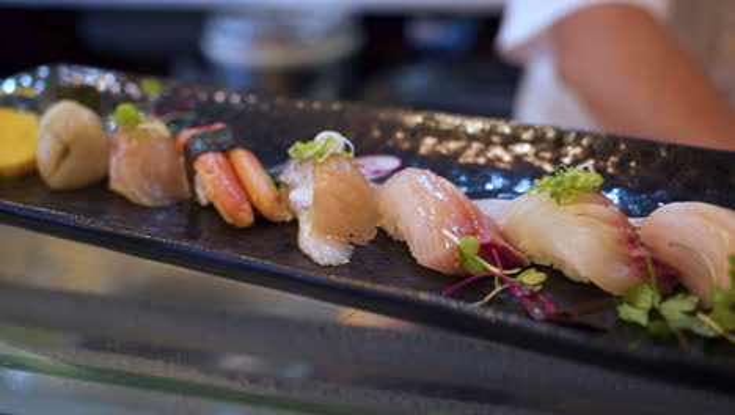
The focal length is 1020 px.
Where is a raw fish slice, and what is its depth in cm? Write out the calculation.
Pixel: (432, 216)
Opposite edges: (379, 189), (525, 263)
Apparent size = √((525 − 379)² + (263 − 189)²) = 164 px
Actual size ≈ 6.0 cm
Distance = focal length × actual size / apparent size = 1020 × 6.0 / 164 = 37.3 cm
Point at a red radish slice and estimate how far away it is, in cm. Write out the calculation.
Pixel: (377, 165)
Opposite edges: (357, 165), (399, 164)
Apparent size = √((399 − 357)² + (165 − 164)²) = 42 px
Actual size ≈ 1.8 cm
Distance = focal length × actual size / apparent size = 1020 × 1.8 / 42 = 43.7 cm
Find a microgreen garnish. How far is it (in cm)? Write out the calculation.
Pixel: (501, 279)
Opposite edges: (443, 231), (556, 312)
Apparent size = √((556 − 443)² + (312 − 231)²) = 139 px
Actual size ≈ 4.8 cm
Distance = focal length × actual size / apparent size = 1020 × 4.8 / 139 = 35.2 cm
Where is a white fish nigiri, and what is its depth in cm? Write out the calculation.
Pixel: (577, 238)
Opposite edges: (501, 209), (644, 266)
Apparent size = √((644 − 501)² + (266 − 209)²) = 154 px
Actual size ≈ 5.4 cm
Distance = focal length × actual size / apparent size = 1020 × 5.4 / 154 = 35.8 cm
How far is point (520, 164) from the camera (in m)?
0.427
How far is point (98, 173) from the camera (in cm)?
44.4
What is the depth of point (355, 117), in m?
0.464
